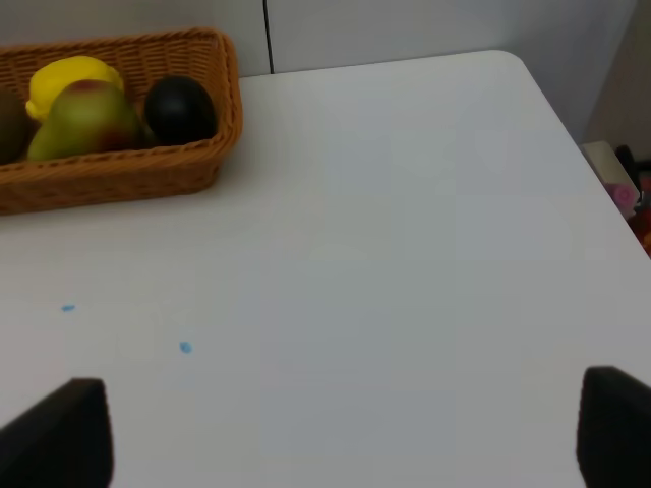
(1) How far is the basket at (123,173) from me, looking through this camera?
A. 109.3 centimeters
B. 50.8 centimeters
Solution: B
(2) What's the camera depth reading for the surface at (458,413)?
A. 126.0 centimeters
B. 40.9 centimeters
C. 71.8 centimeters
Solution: B
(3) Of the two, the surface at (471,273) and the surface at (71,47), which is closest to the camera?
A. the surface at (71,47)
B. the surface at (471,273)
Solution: B
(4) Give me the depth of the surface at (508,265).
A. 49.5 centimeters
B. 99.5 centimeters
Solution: A
